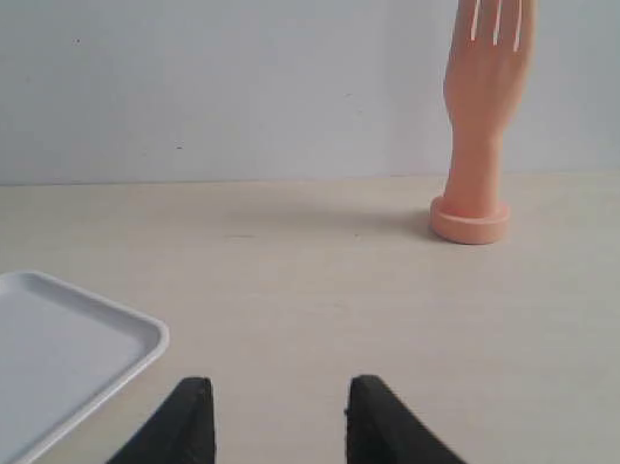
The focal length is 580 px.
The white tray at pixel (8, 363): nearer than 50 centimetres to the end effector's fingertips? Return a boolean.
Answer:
True
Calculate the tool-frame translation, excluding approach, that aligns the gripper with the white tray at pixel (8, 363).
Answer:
Left 19.0 centimetres, then down 14.3 centimetres
